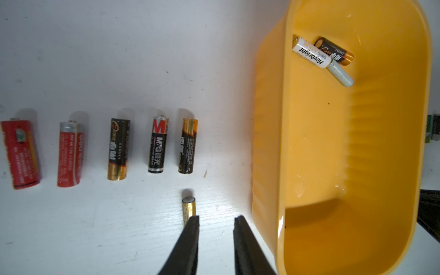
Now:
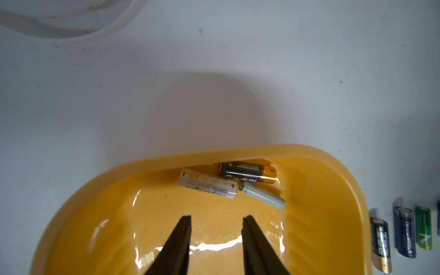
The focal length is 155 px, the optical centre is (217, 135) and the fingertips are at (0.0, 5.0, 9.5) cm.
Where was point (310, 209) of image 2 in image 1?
[378, 74]
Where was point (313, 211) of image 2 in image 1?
[380, 74]
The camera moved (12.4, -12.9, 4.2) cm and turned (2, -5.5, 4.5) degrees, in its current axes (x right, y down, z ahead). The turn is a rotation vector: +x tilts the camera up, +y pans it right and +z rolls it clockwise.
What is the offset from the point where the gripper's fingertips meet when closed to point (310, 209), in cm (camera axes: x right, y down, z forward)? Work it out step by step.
In image 1: (378, 74)
Lens distortion: small
Without the rotation = (378, 74) rotated by (-2, 5.5, -4.5) degrees = (404, 60)
Disparity in y = 60 - 209 = -149 px
Pixels from centre = 60 - 135 = -75 px
Depth = (focal length × move down - pixels from centre × move ahead) / disparity = (155 × (-12.9) - (-75) × 4.2) / (-149) = (-1999.5 - (-315)) / (-149) = -1684.5 / (-149) = 11.3 cm
Right of the camera ≈ 6.8 cm
Down from the camera ≈ 5.1 cm
Offset = (right, down, depth) - fingertips = (6.8, 5.1, 11.3) - (0.0, 5.0, 9.5) = (6.8, 0.1, 1.8) cm
Would the fingertips close on that exact spot? no
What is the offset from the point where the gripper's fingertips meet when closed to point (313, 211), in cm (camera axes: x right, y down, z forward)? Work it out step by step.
In image 1: (380, 74)
Lens distortion: small
Without the rotation = (380, 74) rotated by (-2, 5.5, -4.5) degrees = (406, 59)
Disparity in y = 59 - 211 = -152 px
Pixels from centre = 59 - 135 = -76 px
Depth = (focal length × move down - pixels from centre × move ahead) / disparity = (155 × (-12.9) - (-76) × 4.2) / (-152) = (-1999.5 - (-319.2)) / (-152) = -1680.3 / (-152) = 11.1 cm
Right of the camera ≈ 6.9 cm
Down from the camera ≈ 5.2 cm
Offset = (right, down, depth) - fingertips = (6.9, 5.2, 11.1) - (0.0, 5.0, 9.5) = (6.9, 0.2, 1.6) cm
Would the fingertips close on that exact spot? no
